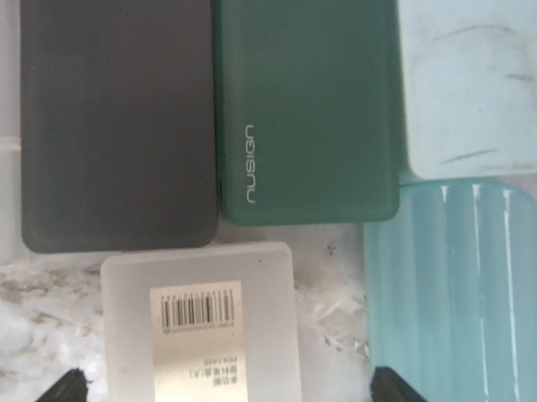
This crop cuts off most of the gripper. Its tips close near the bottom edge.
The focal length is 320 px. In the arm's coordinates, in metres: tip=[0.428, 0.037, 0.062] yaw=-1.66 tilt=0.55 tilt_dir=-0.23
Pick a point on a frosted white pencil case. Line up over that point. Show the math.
Frosted white pencil case: at (200, 366)
Where the gripper would land: (226, 357)
Error right in the picture ≈ -0.009 m
Error up in the picture ≈ -0.003 m
Picture right, in the arm's axes = (cos(yaw), sin(yaw)) = (cos(-1.66), sin(-1.66)) = (-0.089, -0.996)
Picture up, in the arm's axes = (-sin(yaw), cos(yaw)) = (0.996, -0.089)
Move = error right × picture right + error up × picture up = -0.009 × (-0.089, -0.996) + (-0.003) × (0.996, -0.089) = (-0.002, 0.009) m
Target = tip + move = (0.428, 0.037) + (-0.002, 0.009) = (0.426, 0.046) m
Distance to move = √((-0.002)² + 0.009²) = 0.009 m
Lined up to begin with (within 0.02 m)? 0.009 < 0.02, so yes
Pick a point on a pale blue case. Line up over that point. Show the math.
Pale blue case: at (473, 45)
Where the gripper would land: (226, 357)
Error right in the picture ≈ 0.097 m
Error up in the picture ≈ 0.113 m
Picture right, in the arm's axes = (cos(yaw), sin(yaw)) = (cos(-1.66), sin(-1.66)) = (-0.089, -0.996)
Picture up, in the arm's axes = (-sin(yaw), cos(yaw)) = (0.996, -0.089)
Move = error right × picture right + error up × picture up = 0.097 × (-0.089, -0.996) + 0.113 × (0.996, -0.089) = (0.104, -0.107) m
Target = tip + move = (0.428, 0.037) + (0.104, -0.107) = (0.532, -0.070) m
Distance to move = √(0.104² + (-0.107)²) = 0.149 m
Lined up to begin with (within 0.02 m)? 0.149 ≥ 0.02, so no
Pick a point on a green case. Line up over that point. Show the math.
Green case: at (304, 69)
Where the gripper would land: (226, 357)
Error right in the picture ≈ 0.027 m
Error up in the picture ≈ 0.100 m
Picture right, in the arm's axes = (cos(yaw), sin(yaw)) = (cos(-1.66), sin(-1.66)) = (-0.089, -0.996)
Picture up, in the arm's axes = (-sin(yaw), cos(yaw)) = (0.996, -0.089)
Move = error right × picture right + error up × picture up = 0.027 × (-0.089, -0.996) + 0.100 × (0.996, -0.089) = (0.097, -0.036) m
Target = tip + move = (0.428, 0.037) + (0.097, -0.036) = (0.525, 0.001) m
Distance to move = √(0.097² + (-0.036)²) = 0.103 m
Lined up to begin with (within 0.02 m)? 0.103 ≥ 0.02, so no
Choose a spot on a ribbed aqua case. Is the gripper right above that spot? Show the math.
Ribbed aqua case: at (457, 316)
Where the gripper would land: (226, 357)
Error right in the picture ≈ 0.095 m
Error up in the picture ≈ 0.012 m
Picture right, in the arm's axes = (cos(yaw), sin(yaw)) = (cos(-1.66), sin(-1.66)) = (-0.089, -0.996)
Picture up, in the arm's axes = (-sin(yaw), cos(yaw)) = (0.996, -0.089)
Move = error right × picture right + error up × picture up = 0.095 × (-0.089, -0.996) + 0.012 × (0.996, -0.089) = (0.003, -0.096) m
Target = tip + move = (0.428, 0.037) + (0.003, -0.096) = (0.431, -0.059) m
Distance to move = √(0.003² + (-0.096)²) = 0.096 m
Lined up (within 0.02 m)? 0.096 ≥ 0.02, so no
